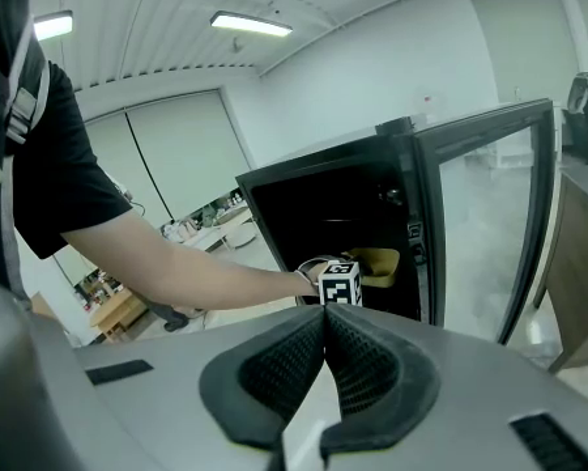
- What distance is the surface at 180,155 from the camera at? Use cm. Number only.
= 302
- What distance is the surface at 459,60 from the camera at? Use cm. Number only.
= 154
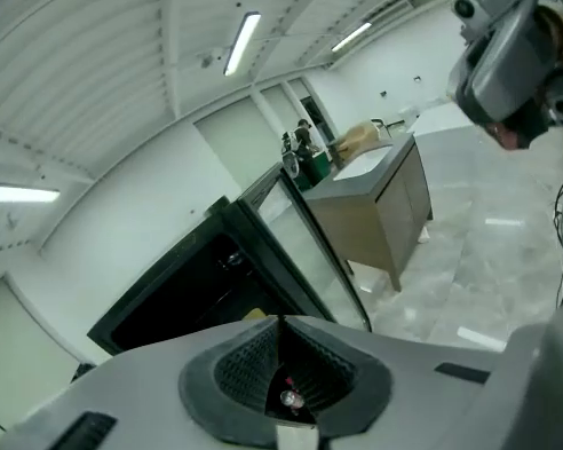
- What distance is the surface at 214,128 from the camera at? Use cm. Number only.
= 336
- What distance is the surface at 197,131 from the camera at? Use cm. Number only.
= 317
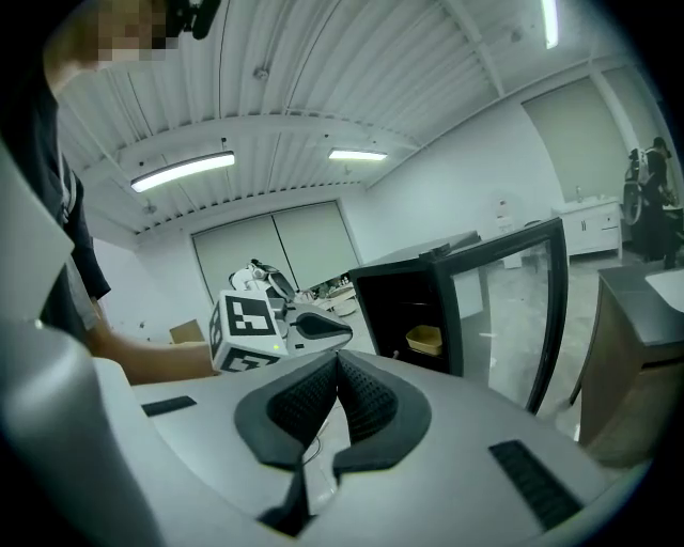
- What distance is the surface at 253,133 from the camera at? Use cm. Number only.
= 142
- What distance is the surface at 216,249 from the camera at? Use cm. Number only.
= 292
